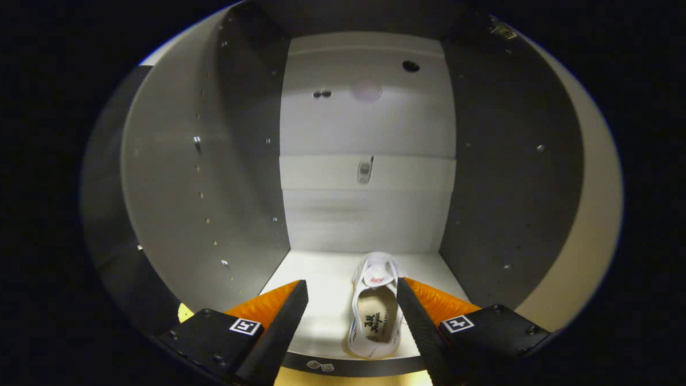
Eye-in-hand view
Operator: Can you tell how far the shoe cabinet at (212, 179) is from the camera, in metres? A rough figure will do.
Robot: 0.18 metres
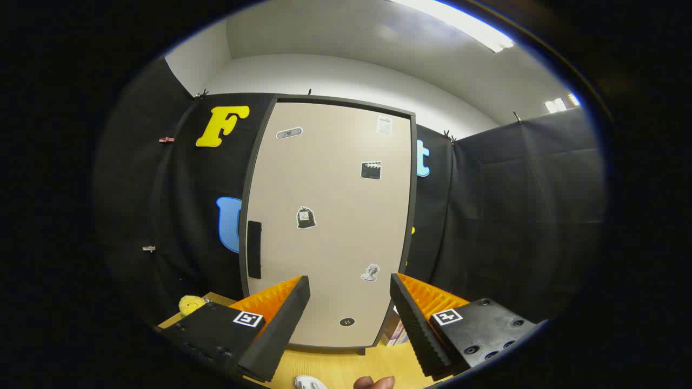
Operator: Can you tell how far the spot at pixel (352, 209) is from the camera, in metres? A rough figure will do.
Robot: 0.35 metres
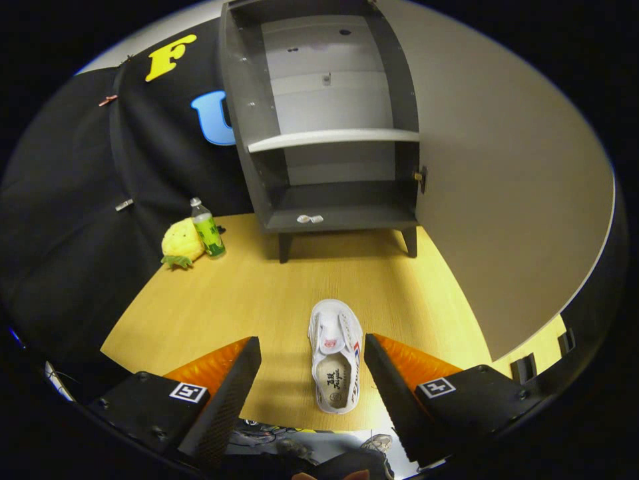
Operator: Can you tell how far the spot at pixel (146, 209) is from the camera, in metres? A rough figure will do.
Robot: 0.69 metres
